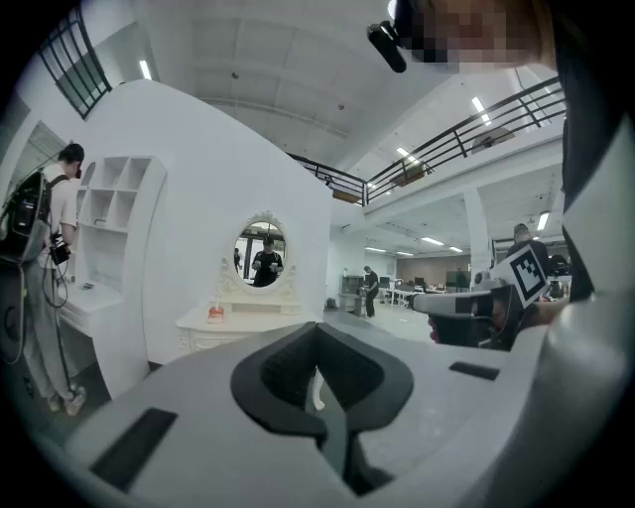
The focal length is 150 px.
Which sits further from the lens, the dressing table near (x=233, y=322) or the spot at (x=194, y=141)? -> the spot at (x=194, y=141)
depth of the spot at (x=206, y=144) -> 41.5 inches
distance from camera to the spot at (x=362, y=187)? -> 154.2 inches
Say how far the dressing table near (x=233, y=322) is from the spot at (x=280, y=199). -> 42.5 inches
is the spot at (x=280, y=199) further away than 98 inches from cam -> no
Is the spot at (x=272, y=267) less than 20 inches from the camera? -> no
